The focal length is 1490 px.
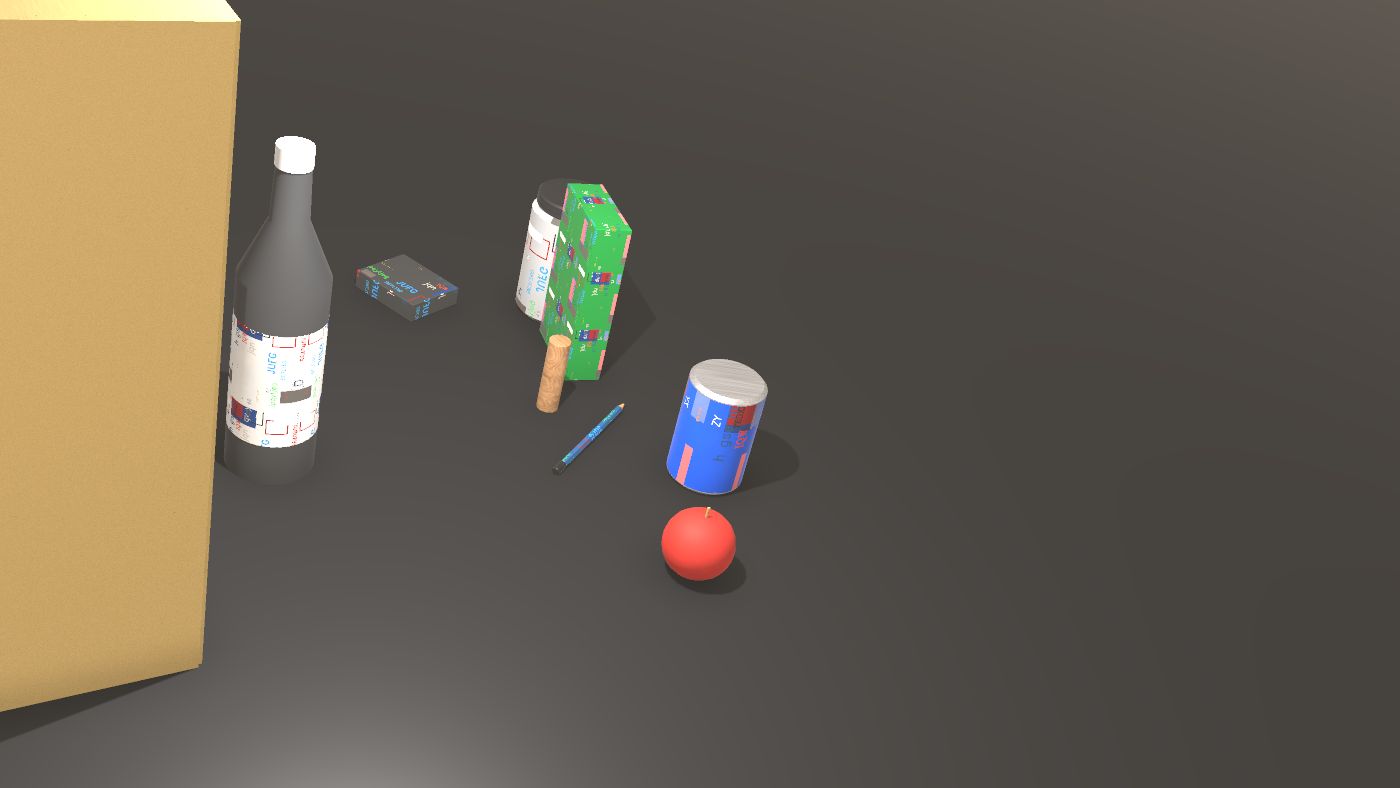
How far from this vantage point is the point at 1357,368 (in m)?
1.958

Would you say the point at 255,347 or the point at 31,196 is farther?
the point at 255,347

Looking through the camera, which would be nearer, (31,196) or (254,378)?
(31,196)

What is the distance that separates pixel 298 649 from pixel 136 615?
0.134 m

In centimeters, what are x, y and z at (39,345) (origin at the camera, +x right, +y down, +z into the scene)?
(-38.7, -2.8, 87.4)

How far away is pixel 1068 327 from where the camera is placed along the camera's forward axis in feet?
6.128

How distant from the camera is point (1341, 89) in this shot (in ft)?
10.063

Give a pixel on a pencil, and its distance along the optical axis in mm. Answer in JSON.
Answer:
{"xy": [587, 440], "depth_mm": 1419}

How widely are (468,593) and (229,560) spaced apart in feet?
0.623

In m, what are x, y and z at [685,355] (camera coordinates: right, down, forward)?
(-0.016, -0.041, 1.604)

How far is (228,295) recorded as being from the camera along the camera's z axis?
150.2 centimetres

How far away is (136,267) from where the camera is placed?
878 mm

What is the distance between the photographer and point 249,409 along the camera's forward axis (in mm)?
1232

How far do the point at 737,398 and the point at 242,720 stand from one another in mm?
514

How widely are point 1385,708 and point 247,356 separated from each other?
3.453ft

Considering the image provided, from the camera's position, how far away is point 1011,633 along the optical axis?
133.1cm

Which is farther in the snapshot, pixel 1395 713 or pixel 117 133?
pixel 1395 713

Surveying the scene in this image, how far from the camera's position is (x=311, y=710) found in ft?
3.529
